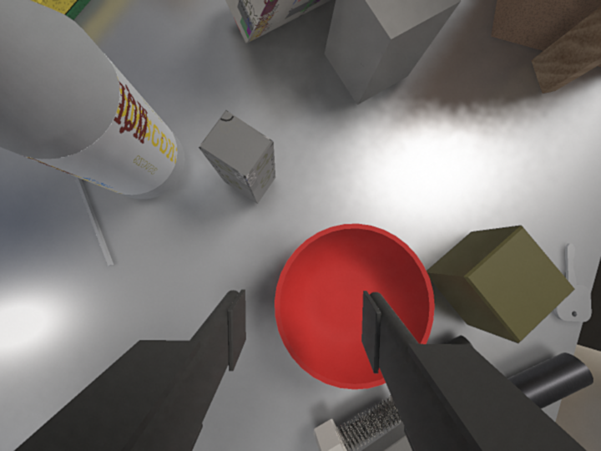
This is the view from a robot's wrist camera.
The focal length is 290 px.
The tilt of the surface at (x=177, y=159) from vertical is 1°.
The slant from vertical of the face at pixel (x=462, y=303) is 0°.
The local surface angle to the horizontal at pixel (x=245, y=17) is 90°.
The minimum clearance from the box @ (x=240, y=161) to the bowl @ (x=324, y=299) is 4.0 cm.
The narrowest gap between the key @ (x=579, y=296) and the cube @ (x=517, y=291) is 3.2 cm.
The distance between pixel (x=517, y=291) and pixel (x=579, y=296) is 9.4 cm.
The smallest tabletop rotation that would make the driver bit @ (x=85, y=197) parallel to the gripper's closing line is 66°.
